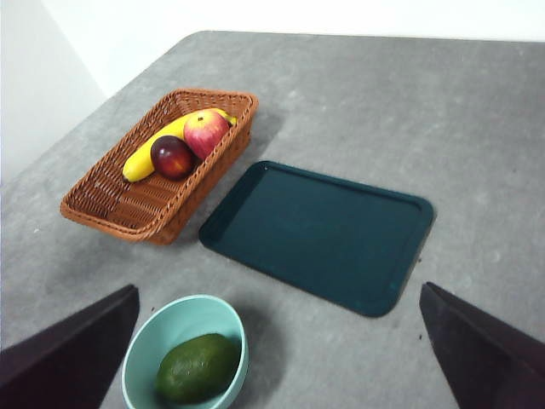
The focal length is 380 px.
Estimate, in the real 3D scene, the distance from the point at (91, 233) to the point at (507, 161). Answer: approximately 0.575 meters
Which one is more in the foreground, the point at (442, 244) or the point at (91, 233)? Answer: the point at (442, 244)
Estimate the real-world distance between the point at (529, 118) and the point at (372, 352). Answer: approximately 0.377 meters
